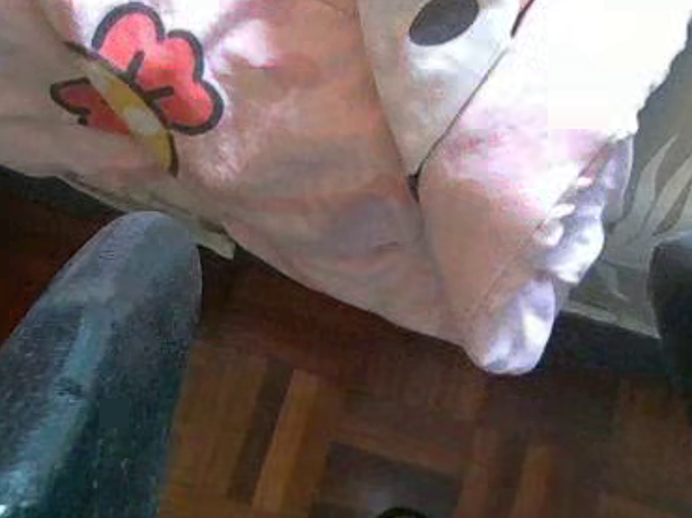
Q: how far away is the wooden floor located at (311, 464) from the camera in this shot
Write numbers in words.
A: Sixty-nine centimetres
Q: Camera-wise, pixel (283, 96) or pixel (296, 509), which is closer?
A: Pixel (283, 96)
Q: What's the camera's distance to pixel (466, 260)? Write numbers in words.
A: Twenty-six centimetres
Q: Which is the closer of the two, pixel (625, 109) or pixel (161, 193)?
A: Pixel (625, 109)
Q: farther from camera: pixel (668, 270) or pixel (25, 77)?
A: Pixel (25, 77)
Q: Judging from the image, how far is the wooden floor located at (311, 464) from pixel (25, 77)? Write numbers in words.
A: Forty-seven centimetres
